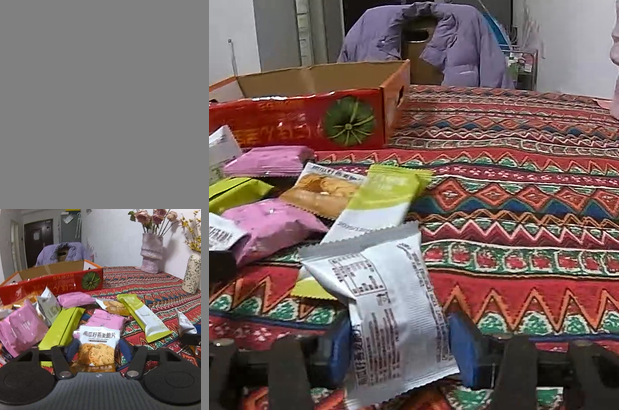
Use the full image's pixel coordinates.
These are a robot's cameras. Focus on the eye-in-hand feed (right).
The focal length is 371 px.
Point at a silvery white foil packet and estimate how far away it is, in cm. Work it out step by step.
Pixel: (387, 306)
Endpoints: (358, 236), (403, 393)
Apparent span = sqrt((403 - 358)**2 + (393 - 236)**2) = 163 px
Actual span ~ 6.2 cm
Distance from the camera = focal length * actual span / apparent span = 371 * 6.2 / 163 = 14.1 cm
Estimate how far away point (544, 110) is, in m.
0.54
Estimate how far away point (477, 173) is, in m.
0.34
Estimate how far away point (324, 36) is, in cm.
383.1
